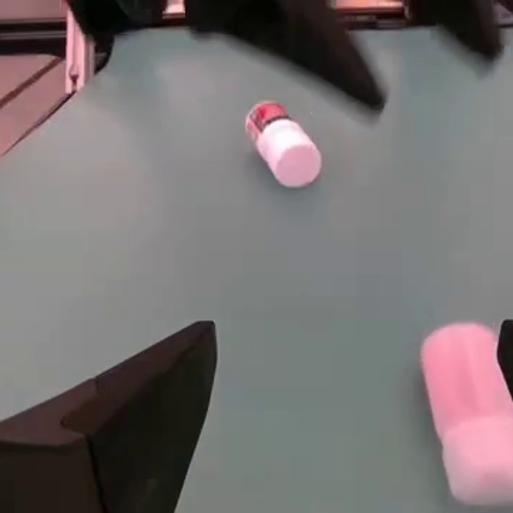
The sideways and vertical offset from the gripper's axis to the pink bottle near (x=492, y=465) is 0.050 m to the right and 0.064 m down.
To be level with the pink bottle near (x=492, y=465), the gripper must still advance 0.024 m.
